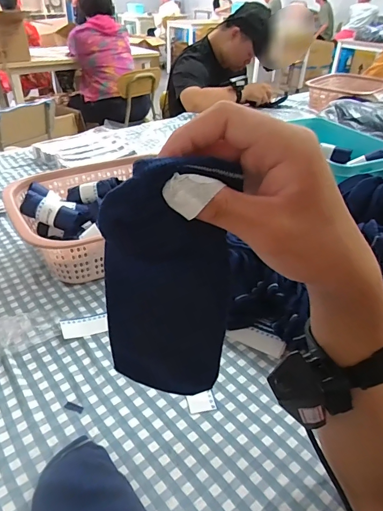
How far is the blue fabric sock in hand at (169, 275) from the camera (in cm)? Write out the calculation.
Edges: (181, 156), (158, 391)
True size ≈ 16.3 cm
Size in the image = sqrt((181 - 158)^2 + (391 - 156)^2) = 236 px
Focal length ≈ 380 px
Depth = focal length * true size / size in the image = 380 * 16.3 / 236 = 26.2 cm
